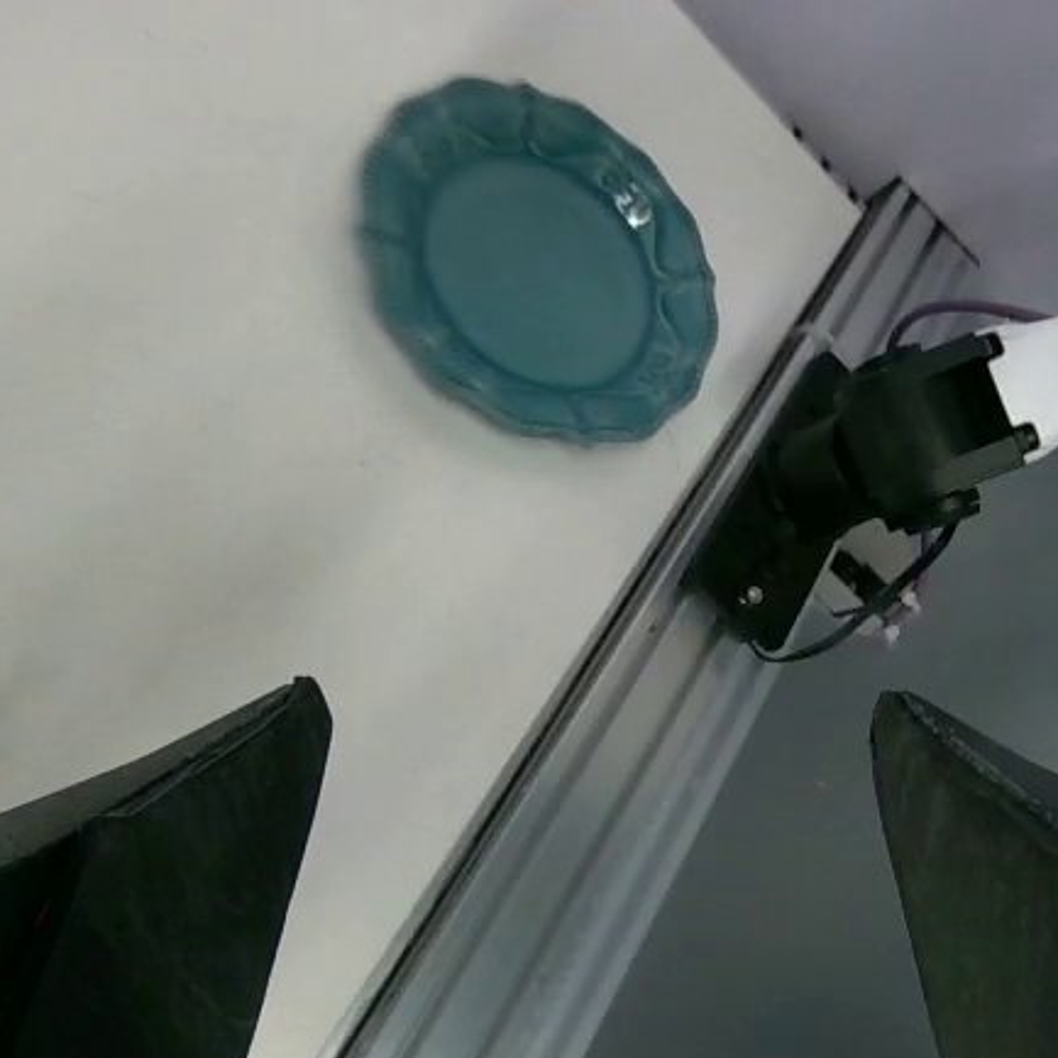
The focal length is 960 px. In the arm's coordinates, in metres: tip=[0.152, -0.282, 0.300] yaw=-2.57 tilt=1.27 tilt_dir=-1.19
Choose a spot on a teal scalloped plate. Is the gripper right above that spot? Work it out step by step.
Teal scalloped plate: pixel (543, 274)
Going straight down, the gripper lands at: (248, 834)
Gap right in the picture ≈ 0.105 m
Gap up in the picture ≈ 0.294 m
Picture right, in the arm's axes = (cos(yaw), sin(yaw)) = (cos(-2.57), sin(-2.57)) = (-0.841, -0.541)
Picture up, in the arm's axes = (-sin(yaw), cos(yaw)) = (0.541, -0.841)
Move = gap right * picture right + gap up * picture up = 0.105 * (-0.841, -0.541) + 0.294 * (0.541, -0.841) = (0.071, -0.304) m
Goal = tip + move = (0.152, -0.282) + (0.071, -0.304) = (0.223, -0.586) m
Length of the move = sqrt(0.071^2 + (-0.304)^2) = 0.312 m
Lined up (within 0.02 m)? 0.312 >= 0.02, so no
